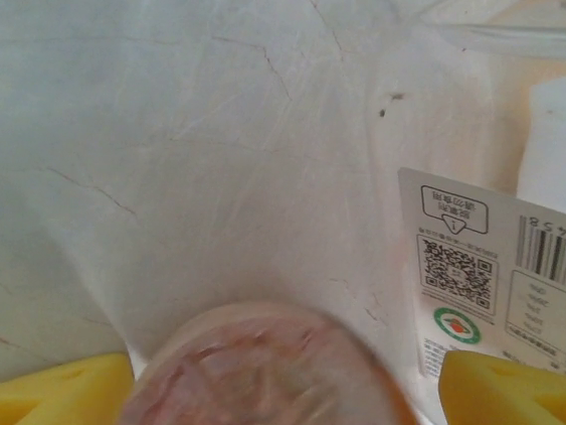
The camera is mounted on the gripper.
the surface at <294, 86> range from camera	8.6 cm
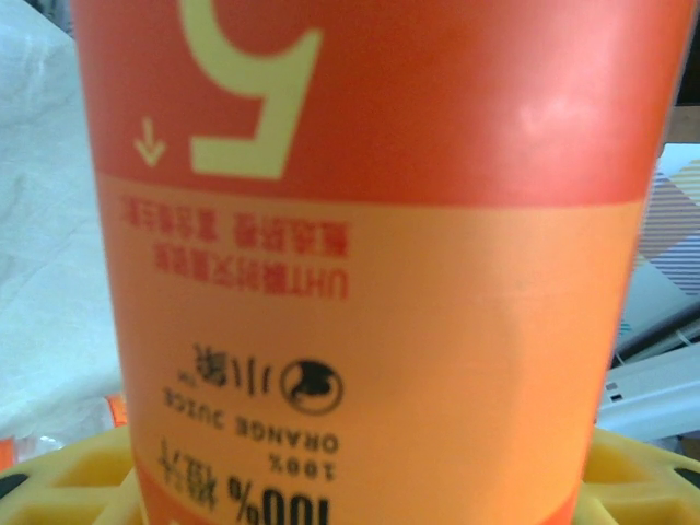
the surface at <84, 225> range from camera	41.1 cm
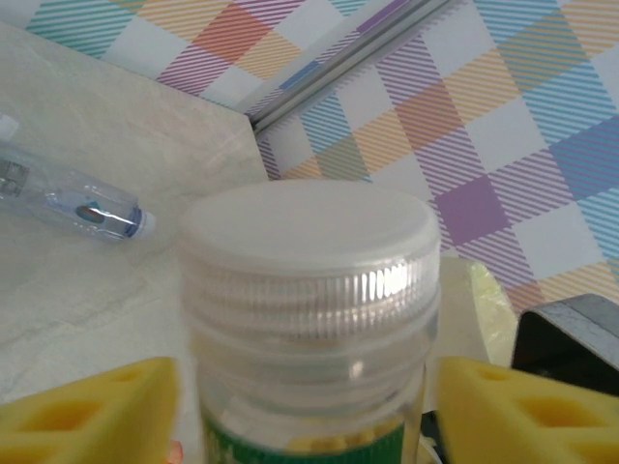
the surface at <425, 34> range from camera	63.3 cm
